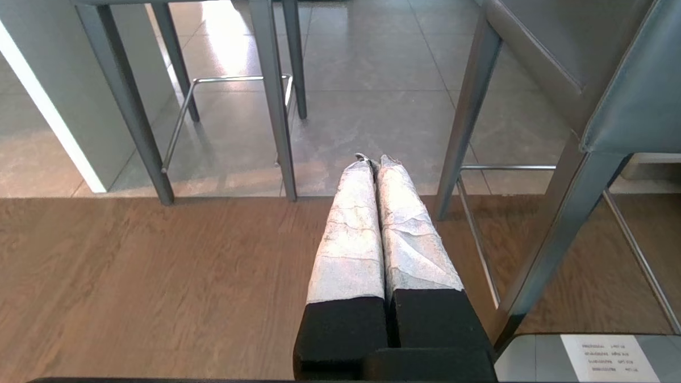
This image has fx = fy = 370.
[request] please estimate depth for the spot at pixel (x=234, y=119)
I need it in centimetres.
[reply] 132.0 cm
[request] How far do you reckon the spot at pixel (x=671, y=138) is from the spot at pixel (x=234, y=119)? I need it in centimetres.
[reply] 122.7 cm
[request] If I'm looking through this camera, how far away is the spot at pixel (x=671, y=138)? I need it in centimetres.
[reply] 32.0 cm
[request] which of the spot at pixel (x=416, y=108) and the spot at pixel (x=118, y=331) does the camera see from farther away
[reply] the spot at pixel (x=416, y=108)
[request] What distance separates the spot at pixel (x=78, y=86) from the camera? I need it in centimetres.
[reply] 92.5 cm
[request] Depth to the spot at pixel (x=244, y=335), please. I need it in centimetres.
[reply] 75.4 cm
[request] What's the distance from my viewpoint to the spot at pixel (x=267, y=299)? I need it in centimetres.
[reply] 81.2 cm
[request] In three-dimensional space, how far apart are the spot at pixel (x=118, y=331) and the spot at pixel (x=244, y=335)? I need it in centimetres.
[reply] 26.8 cm
